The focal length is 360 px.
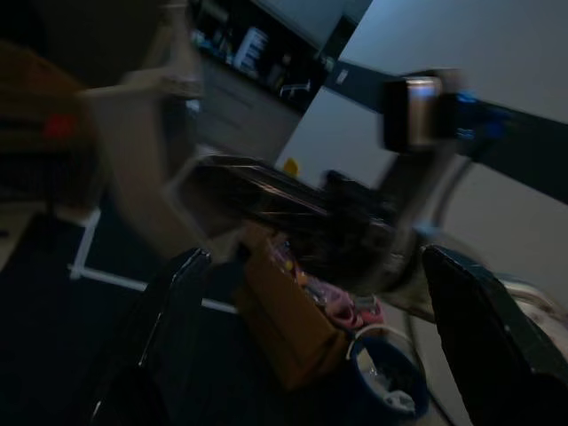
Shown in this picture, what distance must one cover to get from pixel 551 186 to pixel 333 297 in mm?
680

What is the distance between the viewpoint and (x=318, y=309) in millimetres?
1063

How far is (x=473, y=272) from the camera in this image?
0.086 metres

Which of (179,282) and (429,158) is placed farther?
(429,158)

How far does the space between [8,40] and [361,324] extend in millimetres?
1288

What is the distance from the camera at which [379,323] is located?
116.6 centimetres

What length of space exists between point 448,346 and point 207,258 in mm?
69

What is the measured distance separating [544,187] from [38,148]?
133.6 cm

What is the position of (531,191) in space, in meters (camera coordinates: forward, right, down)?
(0.986, 0.675, -0.057)

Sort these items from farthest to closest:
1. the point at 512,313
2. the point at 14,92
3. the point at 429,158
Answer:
the point at 14,92 > the point at 429,158 > the point at 512,313

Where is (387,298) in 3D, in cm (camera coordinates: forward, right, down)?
(22.7, 6.4, 5.5)

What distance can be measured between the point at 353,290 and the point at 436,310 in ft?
0.364

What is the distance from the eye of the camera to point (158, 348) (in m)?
0.069

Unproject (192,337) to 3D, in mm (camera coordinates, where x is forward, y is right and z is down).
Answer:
(89, -24, 31)

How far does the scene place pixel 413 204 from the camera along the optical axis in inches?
7.13

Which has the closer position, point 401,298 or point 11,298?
point 401,298

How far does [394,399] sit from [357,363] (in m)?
0.139

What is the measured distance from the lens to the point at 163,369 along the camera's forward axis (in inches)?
2.79

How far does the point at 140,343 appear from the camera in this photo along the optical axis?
0.068m

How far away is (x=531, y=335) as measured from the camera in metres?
0.069

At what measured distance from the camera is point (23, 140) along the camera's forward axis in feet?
2.910

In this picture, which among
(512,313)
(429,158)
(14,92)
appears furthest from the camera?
(14,92)

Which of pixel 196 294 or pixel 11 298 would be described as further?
pixel 11 298
